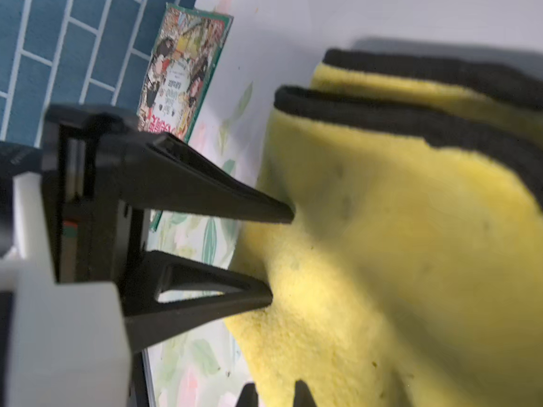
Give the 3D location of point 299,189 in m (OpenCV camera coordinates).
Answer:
(0.014, -0.006, 0.159)

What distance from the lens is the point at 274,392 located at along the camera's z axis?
0.146 m

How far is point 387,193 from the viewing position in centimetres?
12.1

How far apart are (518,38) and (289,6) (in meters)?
0.165

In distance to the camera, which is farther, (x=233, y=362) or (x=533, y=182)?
(x=233, y=362)

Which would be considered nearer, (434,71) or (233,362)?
(434,71)

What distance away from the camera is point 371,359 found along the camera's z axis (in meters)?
0.115

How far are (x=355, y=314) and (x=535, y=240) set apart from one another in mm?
62

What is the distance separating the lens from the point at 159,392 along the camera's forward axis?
275mm

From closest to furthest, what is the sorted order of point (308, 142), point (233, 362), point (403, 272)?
1. point (403, 272)
2. point (308, 142)
3. point (233, 362)

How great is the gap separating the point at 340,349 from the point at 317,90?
10.9 cm

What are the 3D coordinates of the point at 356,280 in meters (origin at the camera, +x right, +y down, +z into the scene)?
(0.033, 0.028, 0.124)

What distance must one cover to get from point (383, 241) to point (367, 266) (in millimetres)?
11

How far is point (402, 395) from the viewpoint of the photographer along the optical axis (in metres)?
0.105

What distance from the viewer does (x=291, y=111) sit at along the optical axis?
0.533 feet

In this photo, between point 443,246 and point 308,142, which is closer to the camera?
point 443,246

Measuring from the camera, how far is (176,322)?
0.455 feet

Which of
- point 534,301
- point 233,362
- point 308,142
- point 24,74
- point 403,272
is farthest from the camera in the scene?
point 24,74

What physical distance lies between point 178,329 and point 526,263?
128 millimetres

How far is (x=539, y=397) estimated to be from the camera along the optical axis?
0.080 meters

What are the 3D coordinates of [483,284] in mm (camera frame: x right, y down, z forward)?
(62, 22, 92)

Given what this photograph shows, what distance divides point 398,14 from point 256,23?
14.9 cm

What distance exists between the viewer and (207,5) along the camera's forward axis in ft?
1.252
